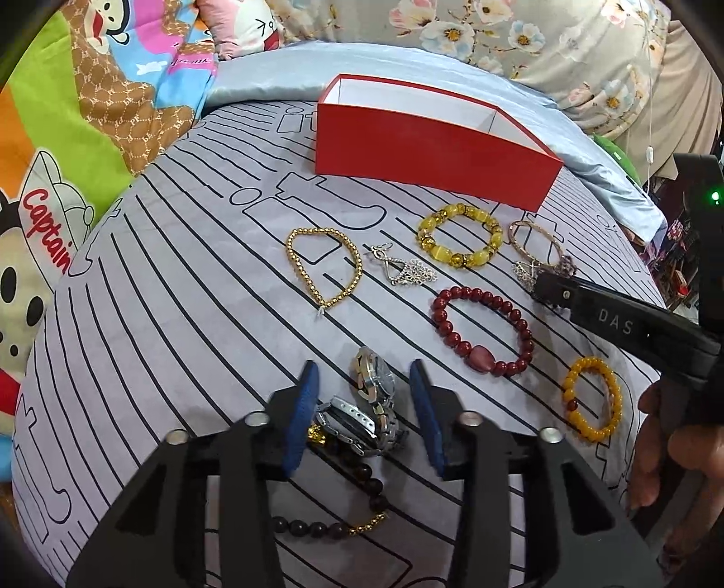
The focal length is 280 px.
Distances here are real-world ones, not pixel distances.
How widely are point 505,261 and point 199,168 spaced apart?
28.5cm

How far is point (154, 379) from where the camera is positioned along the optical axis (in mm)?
108

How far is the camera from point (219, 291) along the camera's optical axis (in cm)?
14.4

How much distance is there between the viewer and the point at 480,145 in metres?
0.190

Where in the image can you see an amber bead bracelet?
[591,398]

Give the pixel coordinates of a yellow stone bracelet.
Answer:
(459, 242)

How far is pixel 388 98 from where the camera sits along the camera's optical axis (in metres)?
0.303

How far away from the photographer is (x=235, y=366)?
0.400 feet

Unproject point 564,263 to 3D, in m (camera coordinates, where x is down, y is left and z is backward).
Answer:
(-0.027, -0.180, -0.200)

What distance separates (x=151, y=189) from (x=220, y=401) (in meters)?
0.214

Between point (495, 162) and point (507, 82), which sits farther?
point (507, 82)

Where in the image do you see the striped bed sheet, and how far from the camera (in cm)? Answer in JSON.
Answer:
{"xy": [181, 317], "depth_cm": 13.1}

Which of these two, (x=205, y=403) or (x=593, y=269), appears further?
(x=593, y=269)

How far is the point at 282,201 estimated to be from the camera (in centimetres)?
19.5

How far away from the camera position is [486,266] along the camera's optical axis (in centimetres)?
18.5

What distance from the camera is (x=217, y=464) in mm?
62

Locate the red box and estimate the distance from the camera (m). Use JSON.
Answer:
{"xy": [430, 149], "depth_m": 0.199}

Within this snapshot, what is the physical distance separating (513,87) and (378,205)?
3.855ft

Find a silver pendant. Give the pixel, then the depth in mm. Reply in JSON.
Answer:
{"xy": [405, 272], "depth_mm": 169}

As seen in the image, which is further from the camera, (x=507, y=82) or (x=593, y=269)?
(x=507, y=82)

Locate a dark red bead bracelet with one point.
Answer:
[482,330]

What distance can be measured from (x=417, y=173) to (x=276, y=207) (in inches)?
4.76

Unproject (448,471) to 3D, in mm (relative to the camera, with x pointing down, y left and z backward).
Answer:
(49, -24, -62)
